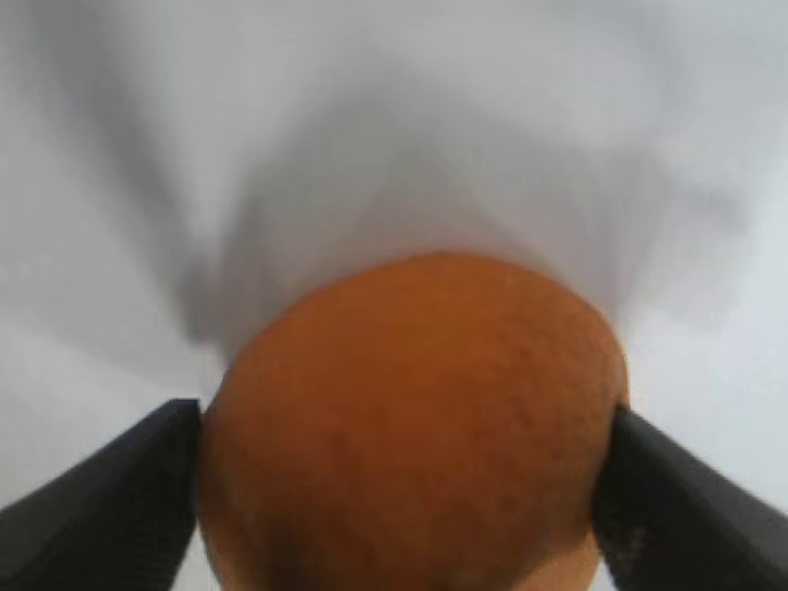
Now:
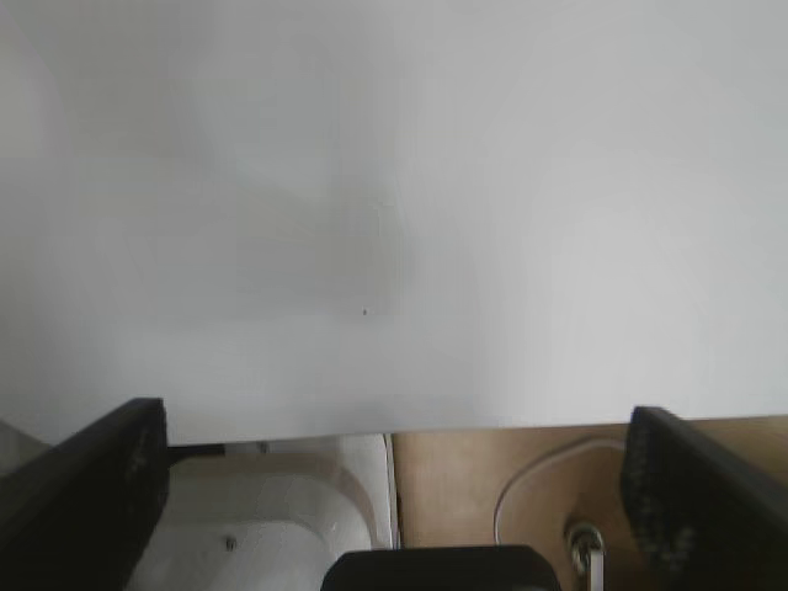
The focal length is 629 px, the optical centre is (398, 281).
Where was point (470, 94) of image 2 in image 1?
out of view
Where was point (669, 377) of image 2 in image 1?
out of view
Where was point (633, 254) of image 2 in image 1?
out of view
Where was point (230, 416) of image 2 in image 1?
out of view
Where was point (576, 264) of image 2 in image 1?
out of view
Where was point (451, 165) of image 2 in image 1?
out of view
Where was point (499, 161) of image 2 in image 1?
out of view
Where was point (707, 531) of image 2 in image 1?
on the gripper
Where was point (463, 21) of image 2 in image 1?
out of view
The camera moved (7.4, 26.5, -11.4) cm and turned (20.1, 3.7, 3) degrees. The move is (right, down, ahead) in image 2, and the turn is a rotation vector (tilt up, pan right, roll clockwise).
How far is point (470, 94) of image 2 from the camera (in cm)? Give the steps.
In image 1: out of view, so can't triangulate
Depth ≈ 27.5 cm
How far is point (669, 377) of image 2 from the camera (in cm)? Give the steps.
In image 1: out of view, so can't triangulate
Depth ≈ 29.0 cm
